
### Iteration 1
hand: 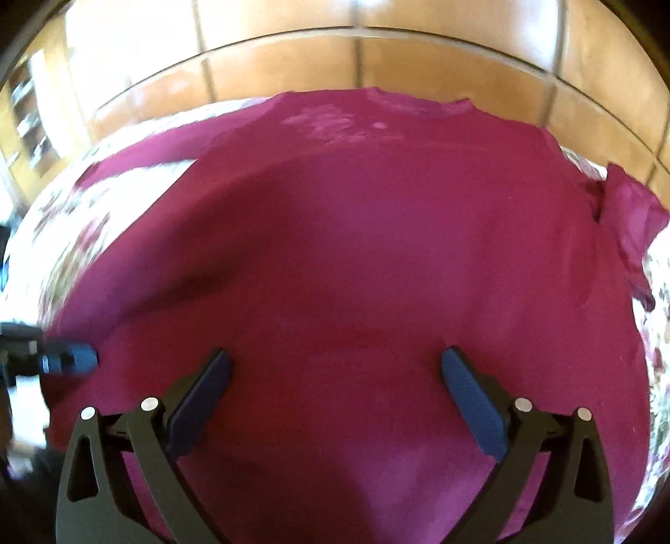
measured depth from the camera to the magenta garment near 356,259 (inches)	5

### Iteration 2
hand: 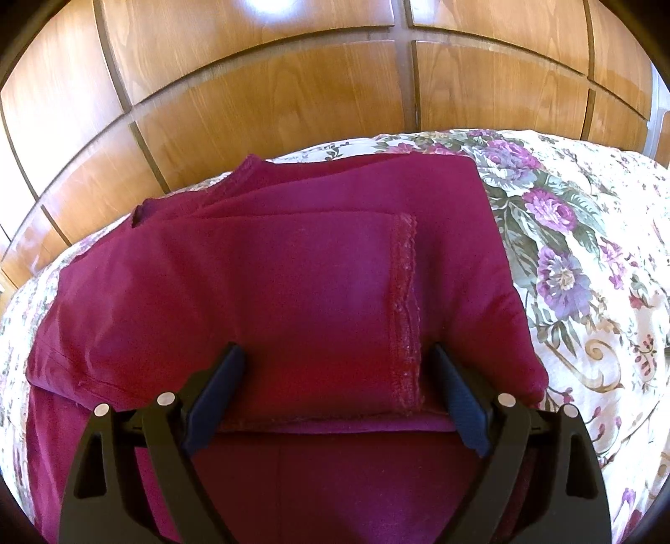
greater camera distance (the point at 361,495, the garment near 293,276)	garment near 293,276
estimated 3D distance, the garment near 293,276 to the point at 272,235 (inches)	1
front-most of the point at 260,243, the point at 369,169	point at 260,243
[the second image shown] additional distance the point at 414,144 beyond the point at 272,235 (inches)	4
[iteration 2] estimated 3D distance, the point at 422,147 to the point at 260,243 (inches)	7
